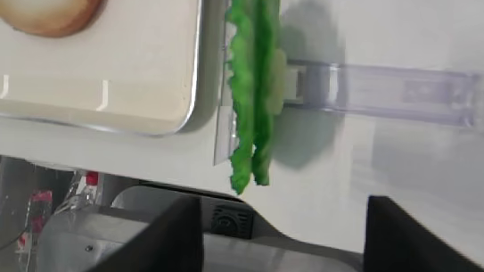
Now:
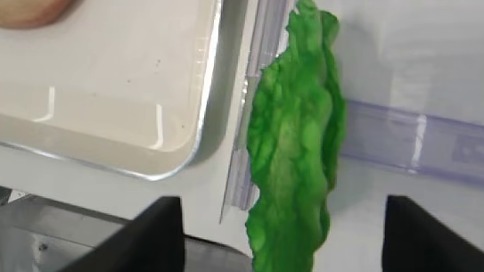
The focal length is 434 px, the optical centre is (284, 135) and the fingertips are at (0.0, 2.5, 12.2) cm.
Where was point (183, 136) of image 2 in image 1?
[183, 105]
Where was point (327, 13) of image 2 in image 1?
out of view
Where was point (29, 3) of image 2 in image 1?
[63, 14]
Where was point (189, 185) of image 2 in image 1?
[190, 146]
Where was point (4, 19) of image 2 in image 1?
[44, 28]
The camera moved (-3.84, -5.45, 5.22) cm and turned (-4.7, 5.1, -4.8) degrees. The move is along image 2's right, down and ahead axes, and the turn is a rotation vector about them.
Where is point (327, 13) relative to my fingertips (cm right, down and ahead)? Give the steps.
Same point in image 1: out of view, so can't triangulate
Estimated depth: about 17.9 cm
Right of the camera = (x - centre x) * depth / focal length = (327 - 284) * 17.9 / 434 = 1.8 cm
Down from the camera = (y - centre y) * depth / focal length = (13 - 135) * 17.9 / 434 = -5.0 cm
From the fingertips = (right, down, depth) - fingertips = (1.8, -5.0, 17.9) - (0.0, 2.5, 12.2) = (1.8, -7.5, 5.7) cm
Is that point where the fingertips would close? no
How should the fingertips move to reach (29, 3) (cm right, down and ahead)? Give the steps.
Same point in image 1: (63, 14)
Lens distortion: small
Without the rotation = (63, 14) rotated by (4.7, -5.1, 4.8) degrees = (18, -54)
Shift in y = -54 - 3 = -57 px
Pixels from centre = -54 - 135 = -189 px
Depth = (focal length * move down - pixels from centre * move ahead) / shift = (434 * (-5.45) - (-189) * 5.22) / (-57) = (-2365.3 - (-986.58)) / (-57) = -1378.72 / (-57) = 24.2 cm
Right of the camera: about -14.0 cm
Down from the camera: about -7.3 cm
From the fingertips = (right, down, depth) - fingertips = (-14.0, -7.3, 24.2) - (0.0, 2.5, 12.2) = (-14.0, -9.8, 12.0) cm
Is that point where the fingertips would close? no
